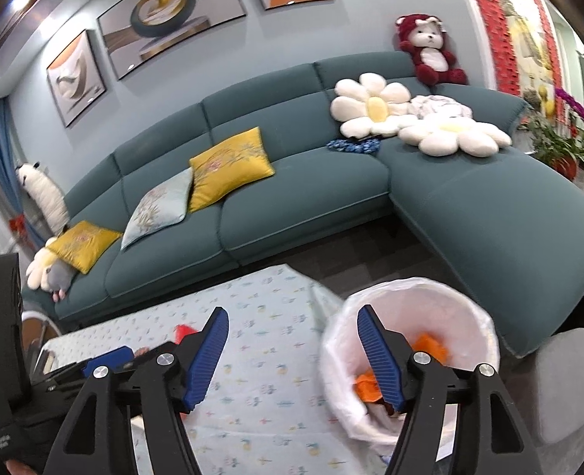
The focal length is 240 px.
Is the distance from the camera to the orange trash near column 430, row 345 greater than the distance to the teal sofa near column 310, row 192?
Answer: No
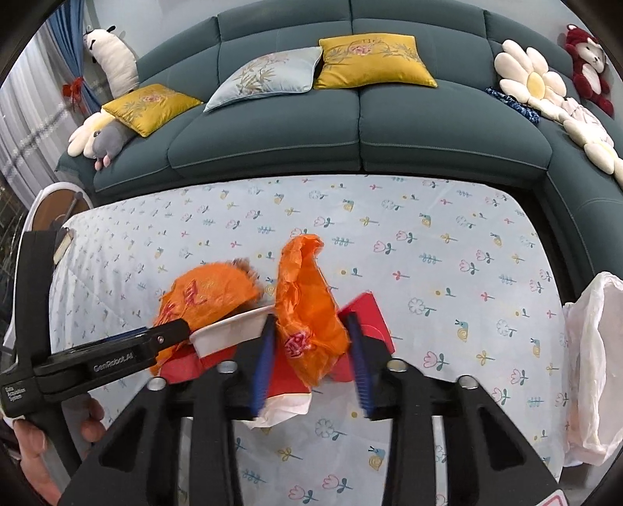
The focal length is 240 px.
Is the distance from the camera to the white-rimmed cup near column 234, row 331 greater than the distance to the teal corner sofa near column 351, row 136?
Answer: No
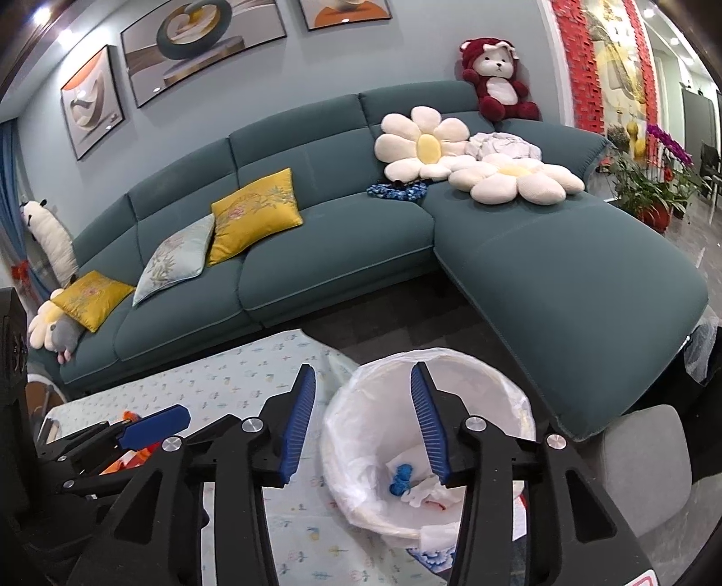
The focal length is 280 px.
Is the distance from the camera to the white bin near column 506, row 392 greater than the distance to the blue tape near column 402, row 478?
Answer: No
